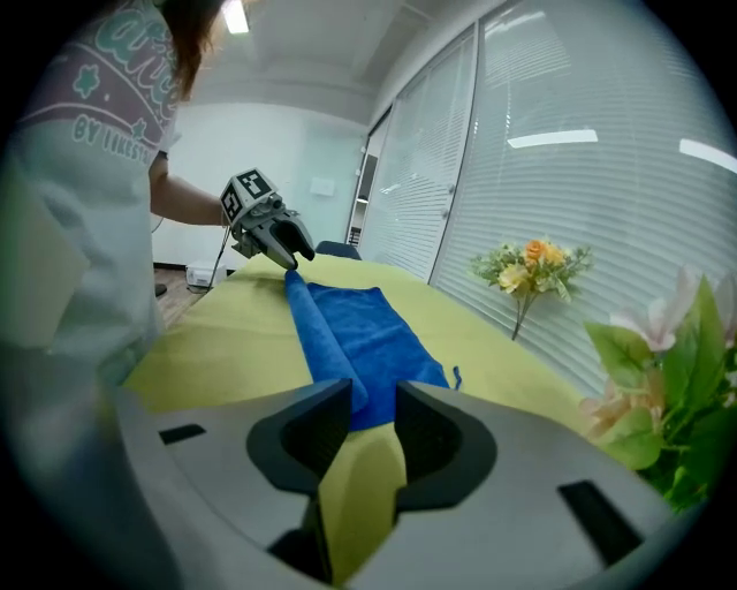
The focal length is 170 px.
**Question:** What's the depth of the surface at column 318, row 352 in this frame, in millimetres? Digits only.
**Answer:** 157

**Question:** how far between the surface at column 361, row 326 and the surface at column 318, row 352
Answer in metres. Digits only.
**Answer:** 0.10

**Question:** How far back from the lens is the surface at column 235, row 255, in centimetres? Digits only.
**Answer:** 199

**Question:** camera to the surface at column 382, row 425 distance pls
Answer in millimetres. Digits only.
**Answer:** 118

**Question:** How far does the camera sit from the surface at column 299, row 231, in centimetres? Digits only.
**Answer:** 32

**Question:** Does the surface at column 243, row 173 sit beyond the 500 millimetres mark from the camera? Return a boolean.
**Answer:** False

